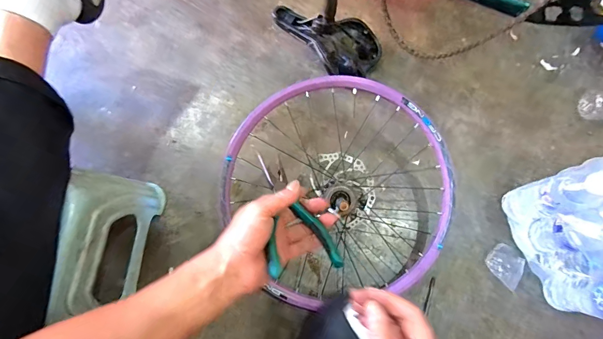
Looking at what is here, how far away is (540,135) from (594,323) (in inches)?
14.79

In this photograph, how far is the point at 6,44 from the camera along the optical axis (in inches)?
18.15

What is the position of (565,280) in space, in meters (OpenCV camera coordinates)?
(0.470, 0.198, 0.627)

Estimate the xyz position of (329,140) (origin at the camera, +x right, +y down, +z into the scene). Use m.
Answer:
(0.058, -0.061, 0.744)

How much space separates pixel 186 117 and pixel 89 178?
0.819ft

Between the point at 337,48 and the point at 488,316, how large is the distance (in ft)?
2.013

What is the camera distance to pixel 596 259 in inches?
22.02

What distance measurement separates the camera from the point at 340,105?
0.735m

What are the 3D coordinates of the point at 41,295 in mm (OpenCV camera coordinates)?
(-308, 149, 417)

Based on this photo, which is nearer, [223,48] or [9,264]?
[9,264]

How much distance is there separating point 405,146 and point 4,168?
65.4cm

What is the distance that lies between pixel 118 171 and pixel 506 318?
0.807 m

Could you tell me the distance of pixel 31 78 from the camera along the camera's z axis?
1.621ft

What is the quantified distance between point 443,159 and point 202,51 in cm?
54.7

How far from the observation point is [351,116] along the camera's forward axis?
29.22 inches

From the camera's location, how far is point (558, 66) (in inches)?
31.12

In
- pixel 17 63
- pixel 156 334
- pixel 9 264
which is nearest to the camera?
pixel 156 334

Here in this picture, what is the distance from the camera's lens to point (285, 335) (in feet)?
2.115

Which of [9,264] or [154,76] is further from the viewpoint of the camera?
[154,76]

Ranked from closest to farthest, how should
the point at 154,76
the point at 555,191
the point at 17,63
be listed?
the point at 17,63
the point at 555,191
the point at 154,76

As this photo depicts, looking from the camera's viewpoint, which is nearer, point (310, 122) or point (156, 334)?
point (156, 334)

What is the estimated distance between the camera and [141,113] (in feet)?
2.440

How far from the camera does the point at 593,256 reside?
1.851ft
